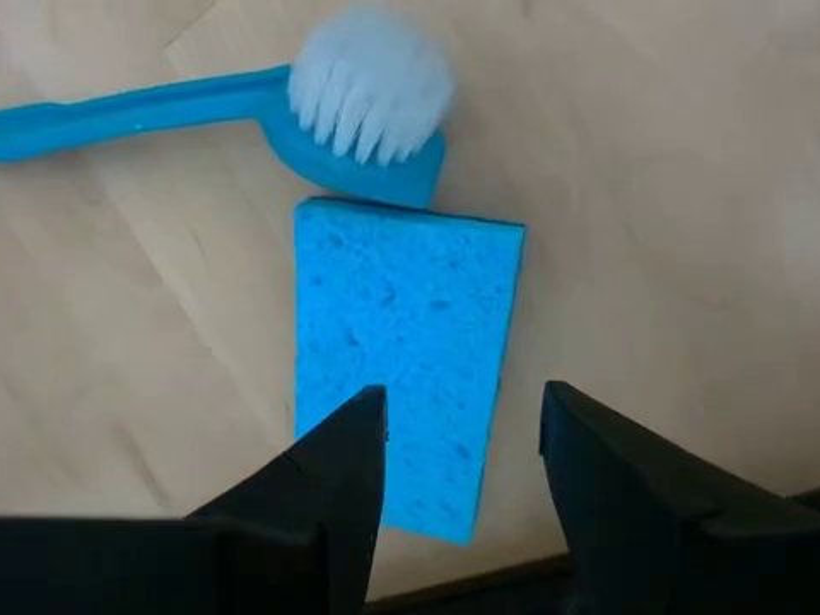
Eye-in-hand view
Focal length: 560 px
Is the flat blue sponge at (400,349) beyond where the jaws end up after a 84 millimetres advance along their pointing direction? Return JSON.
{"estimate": false}
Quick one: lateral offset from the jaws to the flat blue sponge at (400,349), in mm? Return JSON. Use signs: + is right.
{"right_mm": -12}
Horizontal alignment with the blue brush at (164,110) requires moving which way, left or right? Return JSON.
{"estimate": "left"}
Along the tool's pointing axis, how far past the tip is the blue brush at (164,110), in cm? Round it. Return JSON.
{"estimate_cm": 6}
